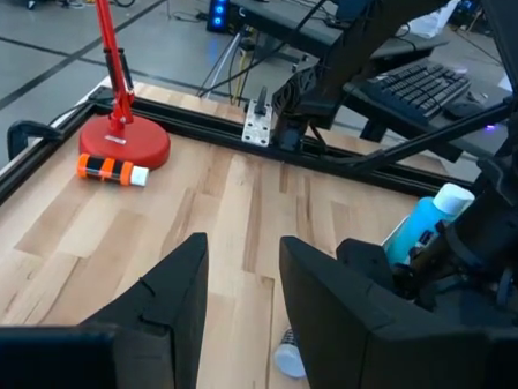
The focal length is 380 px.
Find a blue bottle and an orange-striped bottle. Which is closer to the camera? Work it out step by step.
Blue bottle: pixel (440, 208), depth ~ 39.8 cm
Orange-striped bottle: pixel (111, 170), depth ~ 53.2 cm
Comparison: 39.8 < 53.2
Answer: blue bottle
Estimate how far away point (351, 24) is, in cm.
48.3
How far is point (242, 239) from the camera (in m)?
0.510
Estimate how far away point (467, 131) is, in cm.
60.1
